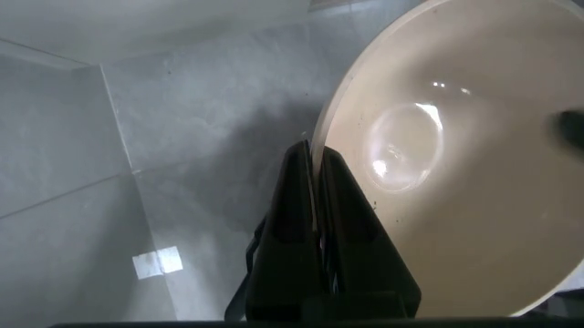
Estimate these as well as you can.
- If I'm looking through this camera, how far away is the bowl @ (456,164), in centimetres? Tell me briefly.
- Roughly 15.8 cm.
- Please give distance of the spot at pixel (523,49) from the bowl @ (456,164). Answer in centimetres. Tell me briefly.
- ~6.0 cm
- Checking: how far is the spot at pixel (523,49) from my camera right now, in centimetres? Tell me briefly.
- Estimated at 12.1 cm.
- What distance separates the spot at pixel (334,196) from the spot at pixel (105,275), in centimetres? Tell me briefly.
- Around 61.9 cm, point to point.
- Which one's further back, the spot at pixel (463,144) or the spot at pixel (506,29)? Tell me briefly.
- That's the spot at pixel (463,144).
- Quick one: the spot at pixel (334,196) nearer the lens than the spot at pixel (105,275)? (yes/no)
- Yes
